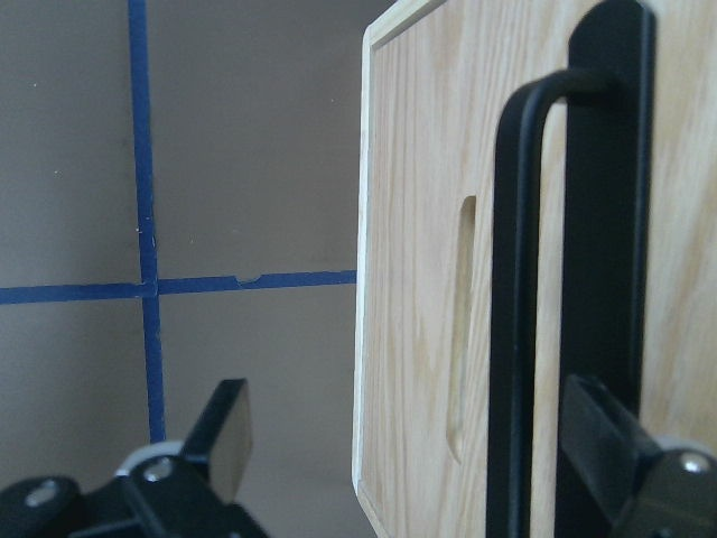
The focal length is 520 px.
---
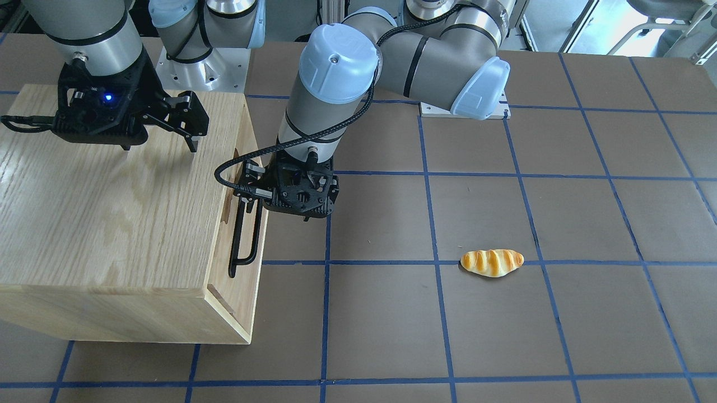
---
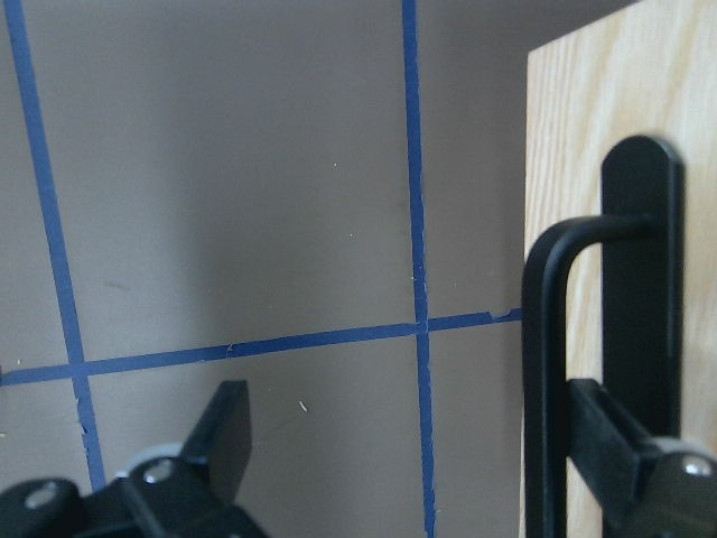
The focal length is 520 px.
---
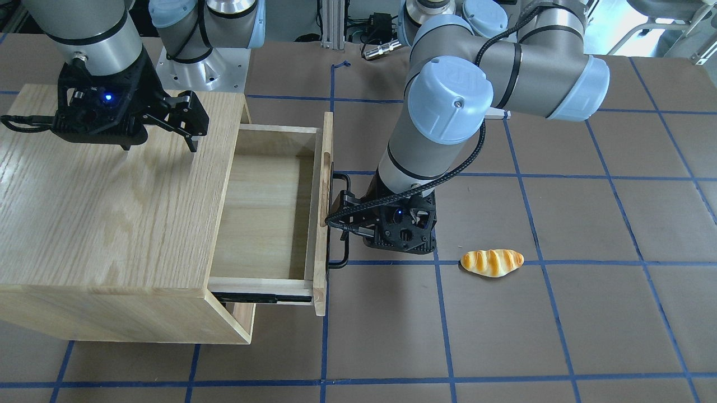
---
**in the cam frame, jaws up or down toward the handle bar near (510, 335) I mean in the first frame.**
up

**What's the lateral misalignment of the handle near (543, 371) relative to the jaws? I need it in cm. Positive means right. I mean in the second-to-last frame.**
3.4

